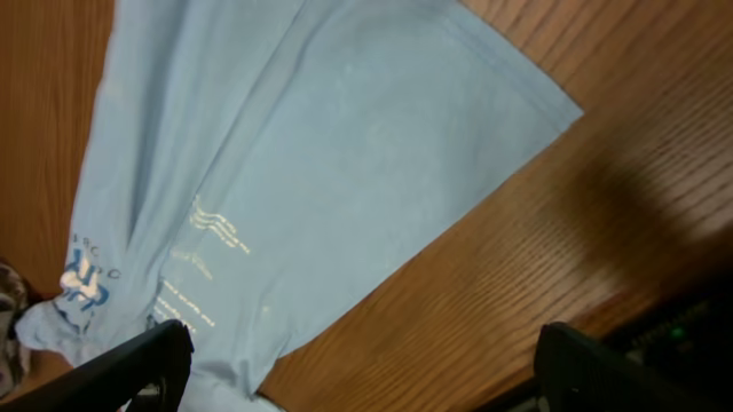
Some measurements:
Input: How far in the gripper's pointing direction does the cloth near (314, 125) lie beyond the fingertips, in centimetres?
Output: 19.5 centimetres
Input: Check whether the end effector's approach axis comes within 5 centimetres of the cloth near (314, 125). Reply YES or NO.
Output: YES
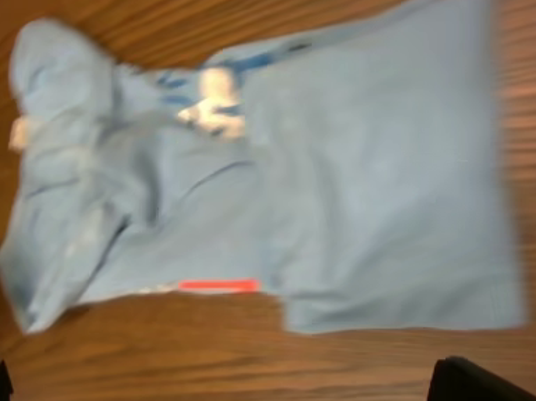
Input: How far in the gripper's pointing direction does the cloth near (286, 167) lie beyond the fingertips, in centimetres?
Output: 18.7 centimetres
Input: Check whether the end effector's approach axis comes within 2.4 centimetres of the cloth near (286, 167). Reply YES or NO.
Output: NO
